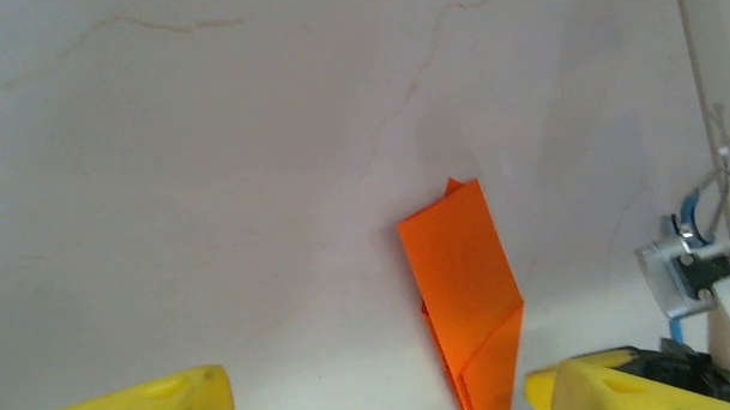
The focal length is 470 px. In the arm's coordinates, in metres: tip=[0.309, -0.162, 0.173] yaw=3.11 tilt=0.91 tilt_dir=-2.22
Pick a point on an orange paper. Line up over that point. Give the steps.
Orange paper: at (472, 300)
Going straight down, the gripper lands at: (190, 358)
Gap right in the image ≈ 0.182 m
Gap up in the image ≈ 0.032 m
Image right, in the arm's axes = (cos(yaw), sin(yaw)) = (cos(3.11), sin(3.11)) = (-1.000, 0.032)
Image up, in the arm's axes = (-sin(yaw), cos(yaw)) = (-0.032, -1.000)
Move = gap right × image right + gap up × image up = 0.182 × (-1.000, 0.032) + 0.032 × (-0.032, -1.000) = (-0.183, -0.026) m
Target = tip + move = (0.309, -0.162) + (-0.183, -0.026) = (0.126, -0.188) m
Distance to move = √((-0.183)² + (-0.026)²) = 0.185 m
Already lined up (within 0.02 m)? 0.185 ≥ 0.02, so no
